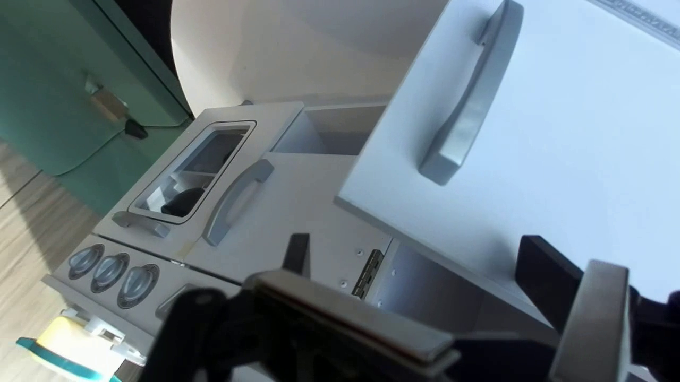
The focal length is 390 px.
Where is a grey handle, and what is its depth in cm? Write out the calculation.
Pixel: (256, 174)
Endpoints: (205, 240), (265, 159)
Span in pixels = √((265 - 205)² + (240 - 159)²) = 101 px
Actual span ≈ 12.3 cm
Distance from the camera = focal length · actual span / span in pixels = 390 · 12.3 / 101 = 47.5 cm
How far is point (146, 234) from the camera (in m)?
0.533
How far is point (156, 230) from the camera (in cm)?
50.2
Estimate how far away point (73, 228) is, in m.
2.141
